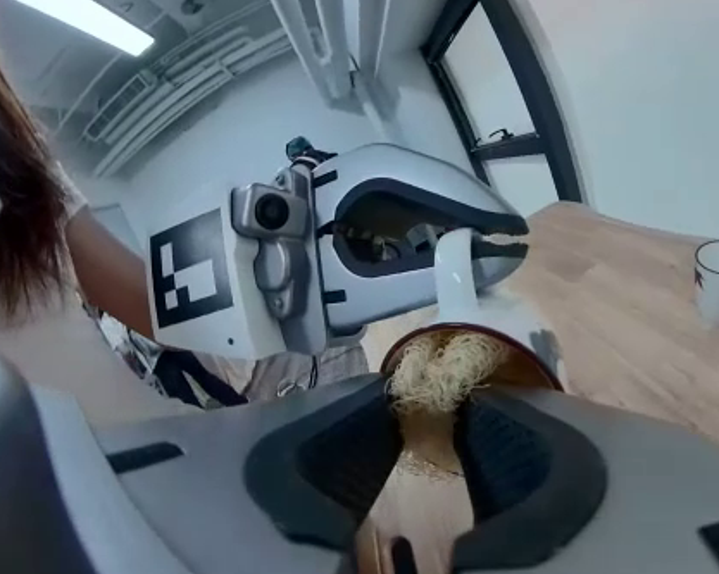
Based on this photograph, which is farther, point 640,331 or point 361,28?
point 361,28

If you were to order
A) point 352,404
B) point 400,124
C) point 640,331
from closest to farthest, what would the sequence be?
point 352,404 → point 640,331 → point 400,124

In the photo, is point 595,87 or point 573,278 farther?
point 595,87

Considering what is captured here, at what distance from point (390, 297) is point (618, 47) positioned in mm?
991

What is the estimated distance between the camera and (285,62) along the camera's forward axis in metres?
2.10

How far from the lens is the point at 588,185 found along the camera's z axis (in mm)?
773

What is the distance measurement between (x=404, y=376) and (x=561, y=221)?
0.73 m

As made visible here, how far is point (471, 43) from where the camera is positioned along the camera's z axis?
904 millimetres

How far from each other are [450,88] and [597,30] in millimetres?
1170

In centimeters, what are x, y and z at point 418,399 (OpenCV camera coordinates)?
(2.1, 4.5, 10.0)

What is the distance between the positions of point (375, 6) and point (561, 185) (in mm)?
1387

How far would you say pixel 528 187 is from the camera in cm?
116.6

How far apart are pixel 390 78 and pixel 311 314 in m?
2.15

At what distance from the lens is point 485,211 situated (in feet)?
0.30

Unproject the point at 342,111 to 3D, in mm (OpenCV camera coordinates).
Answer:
(-249, -1720, 2284)

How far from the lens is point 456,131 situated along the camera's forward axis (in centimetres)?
156.9

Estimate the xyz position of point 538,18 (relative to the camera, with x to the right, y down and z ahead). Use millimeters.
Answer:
(592, -976, 490)

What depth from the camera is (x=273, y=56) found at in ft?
6.47

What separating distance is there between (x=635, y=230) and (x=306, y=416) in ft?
2.24

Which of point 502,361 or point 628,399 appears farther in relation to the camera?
point 628,399

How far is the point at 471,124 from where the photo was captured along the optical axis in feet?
4.65

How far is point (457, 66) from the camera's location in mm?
1142

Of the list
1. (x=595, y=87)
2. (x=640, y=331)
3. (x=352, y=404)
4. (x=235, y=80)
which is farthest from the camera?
(x=235, y=80)
